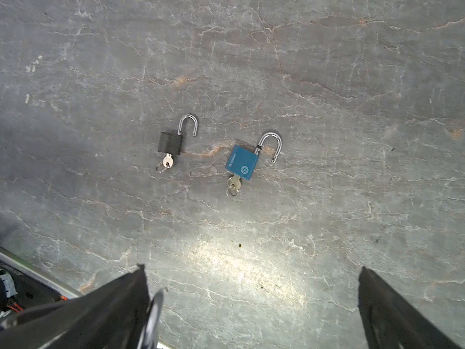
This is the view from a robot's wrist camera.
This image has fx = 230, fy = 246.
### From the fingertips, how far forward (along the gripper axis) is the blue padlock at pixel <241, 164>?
Approximately 20.9 centimetres.

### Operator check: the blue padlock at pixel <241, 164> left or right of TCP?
Left.

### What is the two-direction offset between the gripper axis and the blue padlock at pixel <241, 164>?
1.3 centimetres to the left and 6.4 centimetres down.

